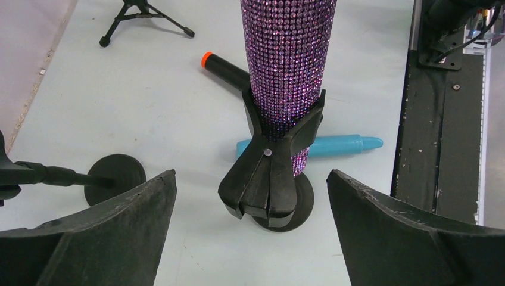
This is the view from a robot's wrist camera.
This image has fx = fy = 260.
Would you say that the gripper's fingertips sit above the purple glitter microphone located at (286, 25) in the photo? Nope.
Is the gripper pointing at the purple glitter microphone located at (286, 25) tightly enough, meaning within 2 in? Nope.
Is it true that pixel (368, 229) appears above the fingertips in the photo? Nope.
